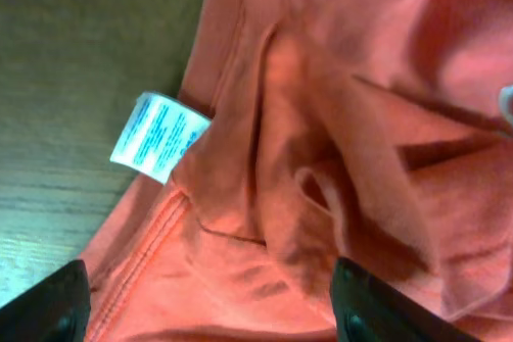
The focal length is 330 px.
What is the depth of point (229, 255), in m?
0.143
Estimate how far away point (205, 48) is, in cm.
13.6
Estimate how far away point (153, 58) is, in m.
0.139
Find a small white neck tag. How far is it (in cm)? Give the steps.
Position in the image: (165, 127)
Endpoints: (143, 173), (178, 102)
Size in pixels = sqrt((178 - 143)^2 + (173 - 102)^2) = 79 px
Actual size ≈ 3.3 cm
Distance from the camera = focal length * actual size / size in pixels = 330 * 3.3 / 79 = 13.8 cm
